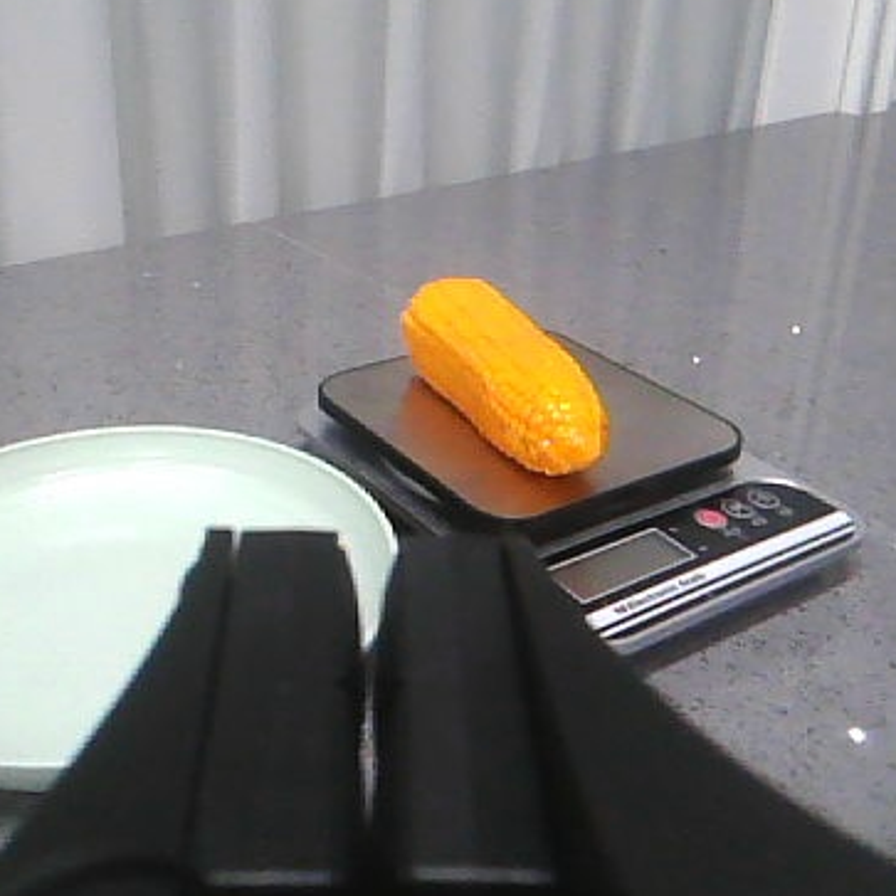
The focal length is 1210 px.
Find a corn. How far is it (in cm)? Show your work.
Location: (480, 351)
Edges: (467, 417), (547, 334)
Size in the image = √((547 - 467)² + (417 - 334)²) = 115 px
Real size ≈ 4.6 cm
Distance = focal length × real size / size in the image = 1210 × 4.6 / 115 = 48.4 cm
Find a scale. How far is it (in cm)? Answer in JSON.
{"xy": [682, 529], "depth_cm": 45.0}
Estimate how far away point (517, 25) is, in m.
0.976
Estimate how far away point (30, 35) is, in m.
0.744
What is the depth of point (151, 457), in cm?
49.9
